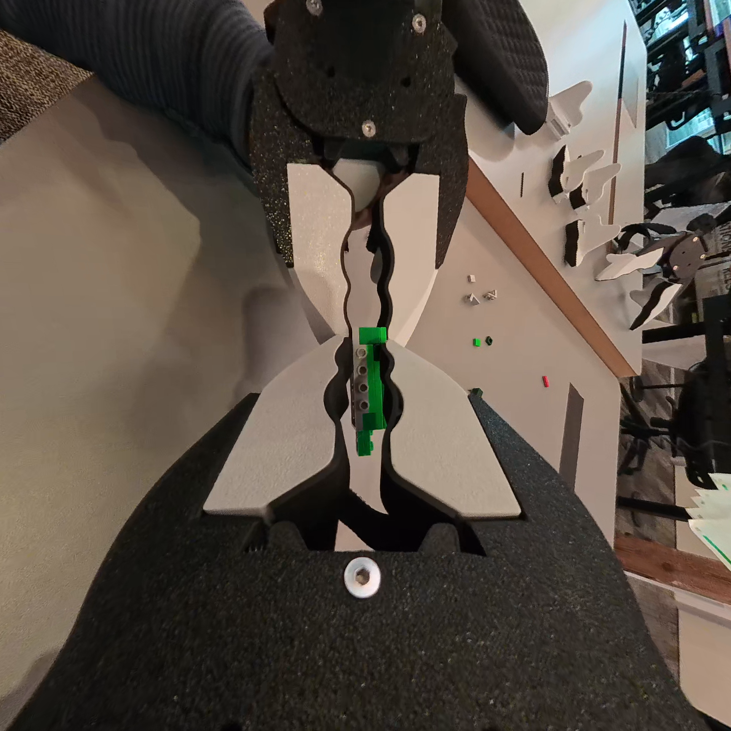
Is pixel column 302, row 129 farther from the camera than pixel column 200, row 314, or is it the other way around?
Pixel column 200, row 314 is further.
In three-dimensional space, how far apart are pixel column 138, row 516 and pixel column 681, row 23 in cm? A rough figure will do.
Approximately 518 centimeters.
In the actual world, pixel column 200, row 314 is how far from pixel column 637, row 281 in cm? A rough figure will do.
79 centimeters
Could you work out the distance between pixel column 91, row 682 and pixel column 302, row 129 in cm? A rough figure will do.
The distance is about 16 centimeters.
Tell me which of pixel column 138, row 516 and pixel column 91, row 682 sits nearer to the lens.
Pixel column 91, row 682 is closest.
